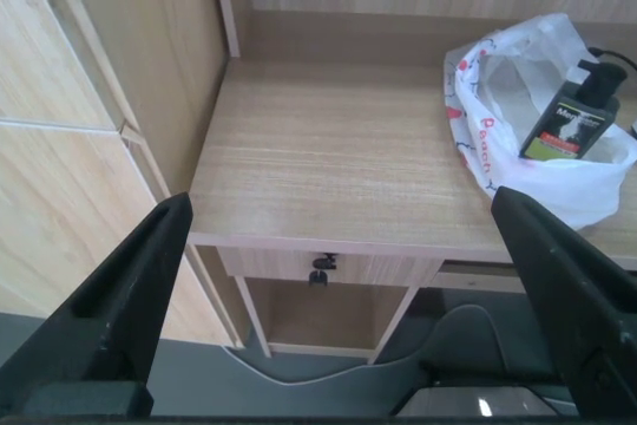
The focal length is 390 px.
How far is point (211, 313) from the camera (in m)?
0.788
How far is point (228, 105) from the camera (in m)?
0.555
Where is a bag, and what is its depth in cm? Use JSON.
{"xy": [507, 72], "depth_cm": 59.2}
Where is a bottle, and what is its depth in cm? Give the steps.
Pixel: (578, 117)
Edges: (552, 99), (602, 133)
Apparent span = √((602 − 552)² + (133 − 99)²) = 60 px
Physical span ≈ 6.4 cm
Distance = focal length × physical span ÷ apparent span = 390 × 6.4 ÷ 60 = 41.6 cm
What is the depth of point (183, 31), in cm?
46.9
